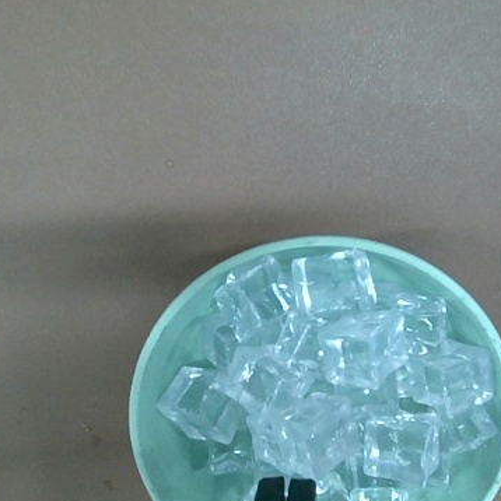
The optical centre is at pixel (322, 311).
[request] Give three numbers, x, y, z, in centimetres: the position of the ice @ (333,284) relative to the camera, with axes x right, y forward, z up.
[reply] 0.4, 18.2, 0.9
